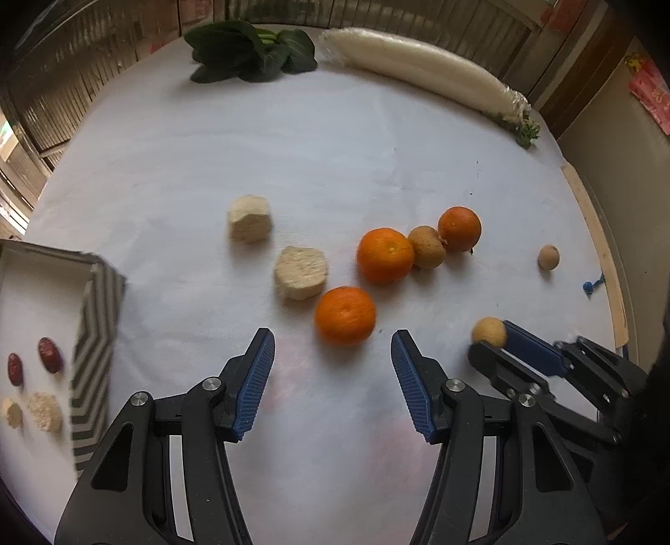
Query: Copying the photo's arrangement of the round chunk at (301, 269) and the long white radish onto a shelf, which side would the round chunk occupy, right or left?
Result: left
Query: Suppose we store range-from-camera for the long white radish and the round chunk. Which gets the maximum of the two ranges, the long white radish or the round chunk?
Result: the long white radish
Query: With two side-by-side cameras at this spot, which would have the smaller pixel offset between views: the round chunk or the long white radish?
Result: the long white radish
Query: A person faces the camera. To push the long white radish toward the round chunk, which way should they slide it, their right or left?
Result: right
